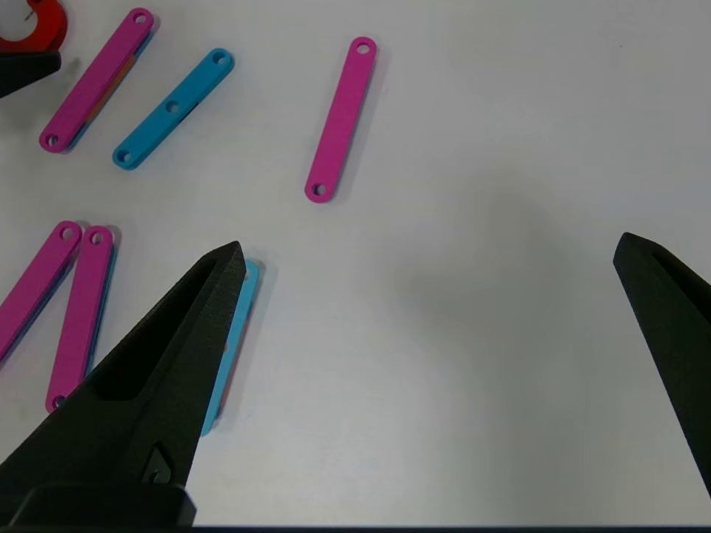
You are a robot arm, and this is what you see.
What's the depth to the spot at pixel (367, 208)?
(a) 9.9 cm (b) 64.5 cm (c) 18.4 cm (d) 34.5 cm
(d) 34.5 cm
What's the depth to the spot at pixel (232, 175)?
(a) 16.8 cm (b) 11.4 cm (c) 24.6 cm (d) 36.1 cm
(d) 36.1 cm
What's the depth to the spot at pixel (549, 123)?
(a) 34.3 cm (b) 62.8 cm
(a) 34.3 cm
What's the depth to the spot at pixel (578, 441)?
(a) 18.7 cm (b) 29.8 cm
(b) 29.8 cm
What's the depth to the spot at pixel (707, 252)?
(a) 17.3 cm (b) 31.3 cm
(b) 31.3 cm
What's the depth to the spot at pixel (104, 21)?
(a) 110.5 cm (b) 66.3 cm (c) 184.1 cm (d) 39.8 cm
(d) 39.8 cm
